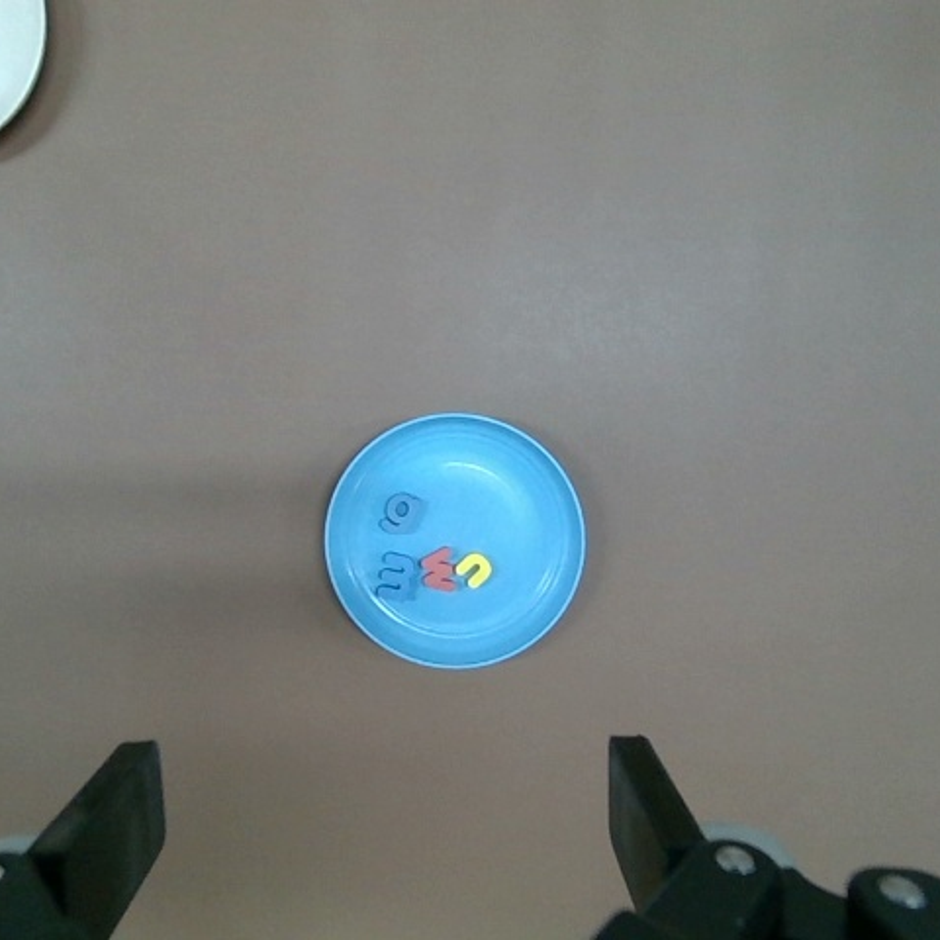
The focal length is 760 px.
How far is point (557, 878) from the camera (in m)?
0.625
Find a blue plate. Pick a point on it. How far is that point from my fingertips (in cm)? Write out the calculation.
Where the fingertips would meet: at (387, 749), depth ≈ 16.4 cm
Blue plate: at (457, 523), depth ≈ 58.9 cm
Forward = object depth − fingertip depth = 58.9 − 16.4 = 42.5 cm
Right of the fingertips ≈ 2.6 cm
Down from the fingertips ≈ -2.1 cm
Total distance = √(forward² + right² + down²) = √(42.5² + 2.6² + (-2.1)²) = 42.6 cm
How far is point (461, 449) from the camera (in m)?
0.580
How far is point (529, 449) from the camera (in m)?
0.570
